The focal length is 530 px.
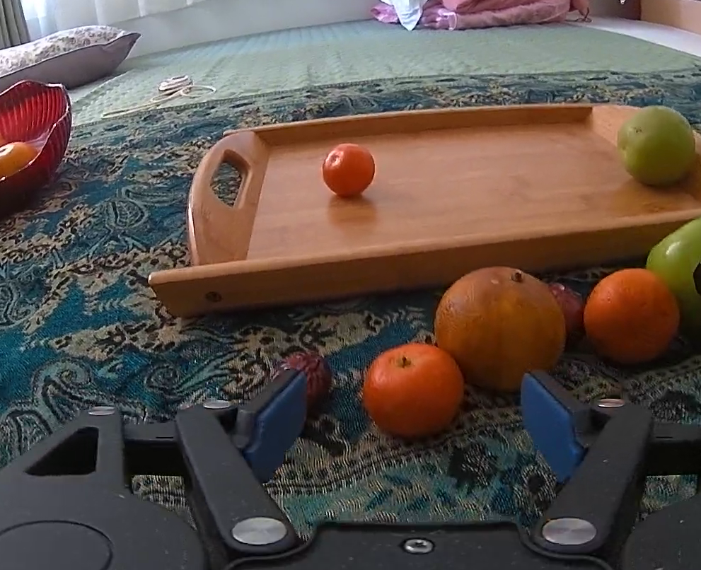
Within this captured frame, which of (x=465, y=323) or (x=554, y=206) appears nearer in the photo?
(x=465, y=323)

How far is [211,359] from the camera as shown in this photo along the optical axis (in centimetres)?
23.1

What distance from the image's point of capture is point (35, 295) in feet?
0.985

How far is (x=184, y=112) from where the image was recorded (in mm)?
661

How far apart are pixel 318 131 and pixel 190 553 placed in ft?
1.436

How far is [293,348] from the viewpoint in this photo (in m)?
0.235

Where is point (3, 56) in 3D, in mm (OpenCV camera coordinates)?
(-950, -577, 1087)

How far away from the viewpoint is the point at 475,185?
0.349 m

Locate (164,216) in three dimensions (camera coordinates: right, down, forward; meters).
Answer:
(-0.136, -0.048, 0.367)

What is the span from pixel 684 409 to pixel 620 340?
0.039m

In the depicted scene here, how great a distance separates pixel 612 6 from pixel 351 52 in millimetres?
1167

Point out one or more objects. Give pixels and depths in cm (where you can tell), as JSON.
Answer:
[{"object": "red bowl", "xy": [45, 116], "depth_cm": 51.8}, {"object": "pillow", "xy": [31, 66], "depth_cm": 108.7}, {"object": "green apple", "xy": [657, 146], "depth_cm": 29.9}, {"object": "small tangerine", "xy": [349, 169], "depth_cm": 33.4}, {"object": "wooden tray", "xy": [491, 222]}]

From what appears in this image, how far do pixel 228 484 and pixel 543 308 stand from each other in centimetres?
14.2

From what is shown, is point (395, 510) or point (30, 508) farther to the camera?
point (395, 510)

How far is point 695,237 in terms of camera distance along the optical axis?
19.2 cm

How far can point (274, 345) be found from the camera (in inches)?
9.27

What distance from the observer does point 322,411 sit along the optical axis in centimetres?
20.0

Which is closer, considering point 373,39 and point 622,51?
point 622,51
